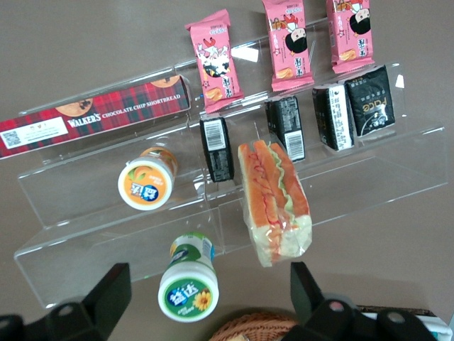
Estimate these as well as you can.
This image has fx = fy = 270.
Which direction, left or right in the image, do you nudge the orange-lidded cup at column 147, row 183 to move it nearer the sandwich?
right

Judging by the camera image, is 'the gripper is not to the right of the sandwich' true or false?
true

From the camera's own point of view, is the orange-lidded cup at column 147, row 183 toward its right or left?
left

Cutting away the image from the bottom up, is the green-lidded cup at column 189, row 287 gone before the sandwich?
yes

